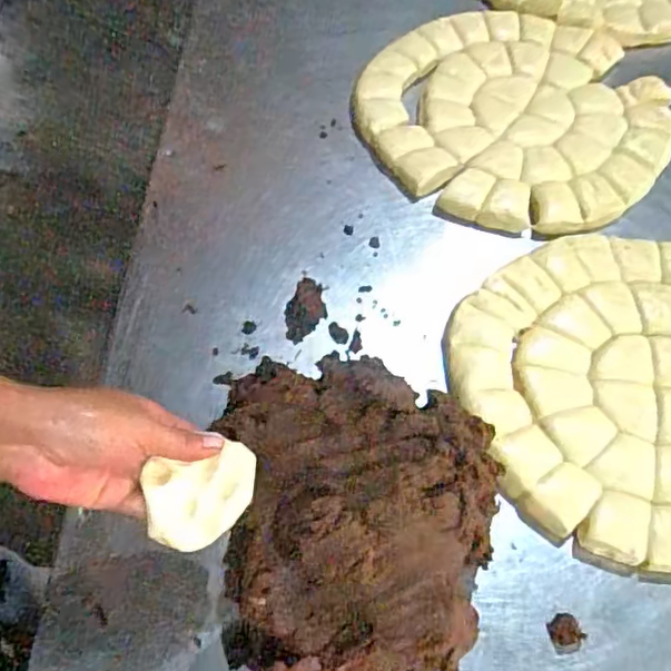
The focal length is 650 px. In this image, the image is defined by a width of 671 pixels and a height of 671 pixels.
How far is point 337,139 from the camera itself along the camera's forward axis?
30.15 inches

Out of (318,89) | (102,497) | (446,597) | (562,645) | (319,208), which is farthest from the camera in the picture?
(318,89)

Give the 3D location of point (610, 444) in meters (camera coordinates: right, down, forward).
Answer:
(0.236, 0.095, 0.569)

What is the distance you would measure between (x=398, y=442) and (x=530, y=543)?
15.0 centimetres

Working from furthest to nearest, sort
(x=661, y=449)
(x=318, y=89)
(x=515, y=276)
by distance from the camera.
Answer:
(x=318, y=89)
(x=515, y=276)
(x=661, y=449)

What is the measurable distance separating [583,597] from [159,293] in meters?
0.476

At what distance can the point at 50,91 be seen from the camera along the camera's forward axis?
198.3 centimetres

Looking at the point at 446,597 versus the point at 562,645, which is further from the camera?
the point at 562,645

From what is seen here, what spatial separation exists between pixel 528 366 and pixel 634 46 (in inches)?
19.06

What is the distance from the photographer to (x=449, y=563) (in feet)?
1.505

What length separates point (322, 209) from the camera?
719 mm

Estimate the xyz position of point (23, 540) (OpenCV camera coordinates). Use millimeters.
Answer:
(-249, 164, 504)

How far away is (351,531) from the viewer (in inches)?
17.59

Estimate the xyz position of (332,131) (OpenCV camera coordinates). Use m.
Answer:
(-0.005, -0.234, 0.773)

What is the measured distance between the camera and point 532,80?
2.650 ft

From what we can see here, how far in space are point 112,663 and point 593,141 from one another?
702mm

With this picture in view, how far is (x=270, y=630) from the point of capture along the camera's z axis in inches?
18.40

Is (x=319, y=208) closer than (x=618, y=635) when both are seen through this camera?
No

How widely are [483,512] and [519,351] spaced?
0.582 feet

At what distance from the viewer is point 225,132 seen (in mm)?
786

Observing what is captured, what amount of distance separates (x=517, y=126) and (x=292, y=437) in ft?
1.520

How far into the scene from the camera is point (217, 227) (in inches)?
28.13
